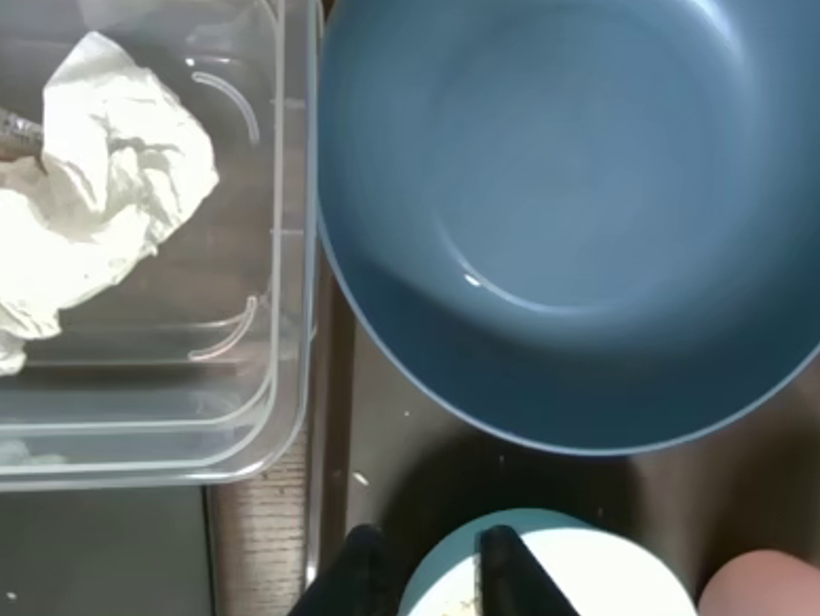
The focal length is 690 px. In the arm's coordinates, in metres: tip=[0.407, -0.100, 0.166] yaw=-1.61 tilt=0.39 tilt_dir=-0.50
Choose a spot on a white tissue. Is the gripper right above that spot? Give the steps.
White tissue: pixel (3, 241)
Where the gripper would land: (343, 358)
Offset right in the picture: about -0.094 m
Offset up in the picture: about 0.044 m
Picture right, in the arm's axes = (cos(yaw), sin(yaw)) = (cos(-1.61), sin(-1.61)) = (-0.039, -0.999)
Picture up, in the arm's axes = (-sin(yaw), cos(yaw)) = (0.999, -0.039)
Move = offset right * picture right + offset up * picture up = -0.094 * (-0.039, -0.999) + 0.044 * (0.999, -0.039) = (0.048, 0.092) m
New position = tip + move = (0.407, -0.100) + (0.048, 0.092) = (0.455, -0.008) m
Distance to move = sqrt(0.048^2 + 0.092^2) = 0.104 m
Lined up (within 0.02 m)? 0.104 >= 0.02, so no
